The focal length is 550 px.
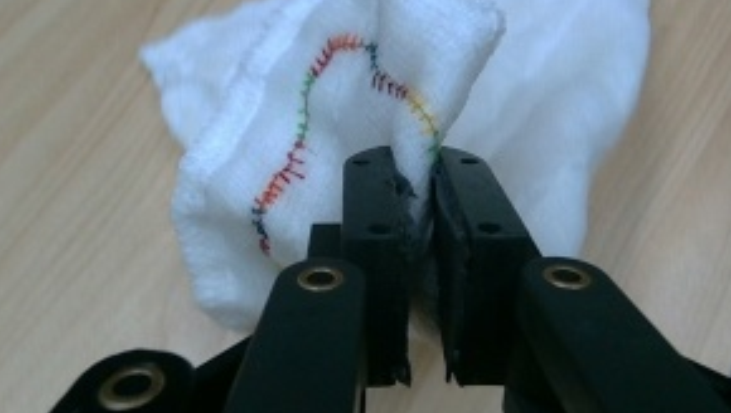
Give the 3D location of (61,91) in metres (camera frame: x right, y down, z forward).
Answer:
(-0.126, -0.048, 0.229)

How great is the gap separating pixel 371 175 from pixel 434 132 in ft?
0.049

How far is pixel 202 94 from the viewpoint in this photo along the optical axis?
0.213 m

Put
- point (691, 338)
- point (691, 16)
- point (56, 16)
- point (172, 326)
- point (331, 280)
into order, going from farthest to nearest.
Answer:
point (56, 16) → point (691, 16) → point (172, 326) → point (691, 338) → point (331, 280)

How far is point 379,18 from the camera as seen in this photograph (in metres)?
0.106

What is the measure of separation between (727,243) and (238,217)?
146 mm

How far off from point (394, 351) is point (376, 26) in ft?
0.204

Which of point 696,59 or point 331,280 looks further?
point 696,59

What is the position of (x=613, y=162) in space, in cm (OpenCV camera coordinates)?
(8.3, -1.5, 18.2)

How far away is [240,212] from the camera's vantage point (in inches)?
5.00

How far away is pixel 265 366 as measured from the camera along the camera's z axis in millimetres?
59

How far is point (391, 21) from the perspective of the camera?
0.104 m

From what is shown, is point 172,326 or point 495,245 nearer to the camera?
point 495,245

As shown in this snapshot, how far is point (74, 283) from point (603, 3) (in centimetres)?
21.3

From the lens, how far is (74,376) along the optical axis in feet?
0.573

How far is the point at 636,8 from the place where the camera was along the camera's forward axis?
197 mm

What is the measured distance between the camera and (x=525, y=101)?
0.186 metres

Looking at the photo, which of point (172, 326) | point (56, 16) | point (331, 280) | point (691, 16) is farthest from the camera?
point (56, 16)

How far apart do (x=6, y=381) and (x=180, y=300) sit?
61mm

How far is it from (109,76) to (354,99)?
0.525 feet

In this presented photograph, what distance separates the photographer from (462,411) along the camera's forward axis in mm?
155

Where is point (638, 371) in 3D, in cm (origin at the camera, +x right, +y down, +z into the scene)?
(3.0, 1.8, 5.8)
